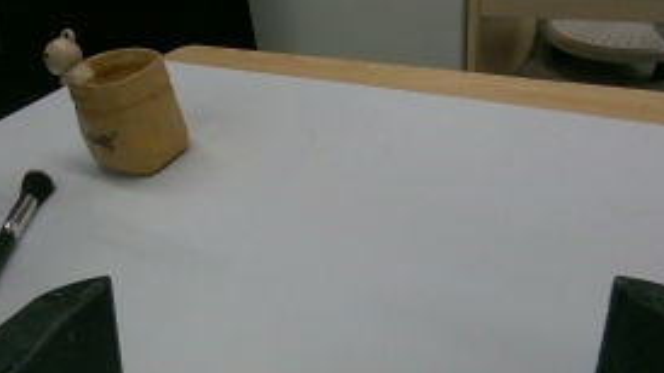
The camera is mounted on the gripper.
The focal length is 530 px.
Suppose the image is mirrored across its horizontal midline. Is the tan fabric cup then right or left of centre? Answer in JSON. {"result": "left"}
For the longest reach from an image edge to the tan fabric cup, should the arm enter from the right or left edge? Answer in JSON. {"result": "right"}
